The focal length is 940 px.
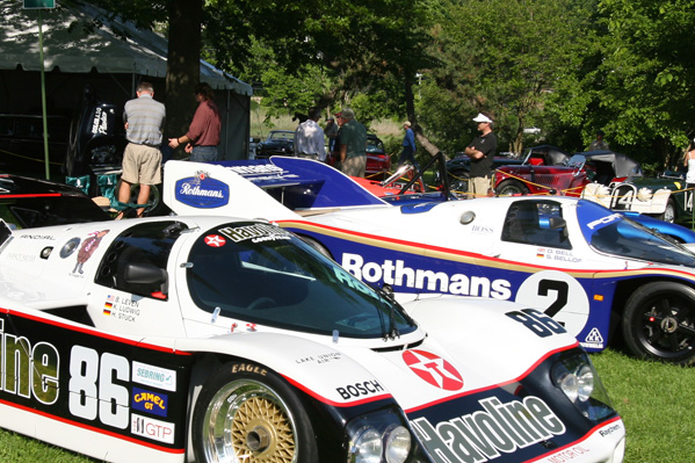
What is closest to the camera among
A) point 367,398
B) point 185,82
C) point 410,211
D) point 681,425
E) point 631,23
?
point 367,398

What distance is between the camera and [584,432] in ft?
15.6

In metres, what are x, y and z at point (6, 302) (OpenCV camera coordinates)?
(-1.81, 0.38, 4.93)

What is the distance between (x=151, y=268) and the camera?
4.79m

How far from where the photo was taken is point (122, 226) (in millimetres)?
5246

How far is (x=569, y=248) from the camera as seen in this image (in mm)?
7727

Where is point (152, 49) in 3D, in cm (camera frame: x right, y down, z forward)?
(-425, -396, 2046)

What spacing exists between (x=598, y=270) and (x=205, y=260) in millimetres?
3752

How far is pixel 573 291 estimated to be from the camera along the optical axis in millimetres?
7531

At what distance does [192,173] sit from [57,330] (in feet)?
16.6

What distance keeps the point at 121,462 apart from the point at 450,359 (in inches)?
67.6

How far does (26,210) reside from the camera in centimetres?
714

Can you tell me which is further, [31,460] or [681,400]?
[681,400]

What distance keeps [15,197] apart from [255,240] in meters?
2.73

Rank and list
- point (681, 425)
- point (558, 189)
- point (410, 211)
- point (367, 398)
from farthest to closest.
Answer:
point (558, 189) > point (410, 211) > point (681, 425) > point (367, 398)

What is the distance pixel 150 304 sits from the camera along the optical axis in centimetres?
479

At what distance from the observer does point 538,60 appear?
4034 centimetres

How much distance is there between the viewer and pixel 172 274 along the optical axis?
4.82 m

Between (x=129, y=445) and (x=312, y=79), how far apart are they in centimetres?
3990

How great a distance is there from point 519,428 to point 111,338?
2.00 m

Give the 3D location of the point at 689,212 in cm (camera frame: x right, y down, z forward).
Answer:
(637, -34, 1801)

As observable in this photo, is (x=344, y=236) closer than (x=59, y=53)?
Yes

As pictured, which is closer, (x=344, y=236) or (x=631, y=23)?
(x=344, y=236)
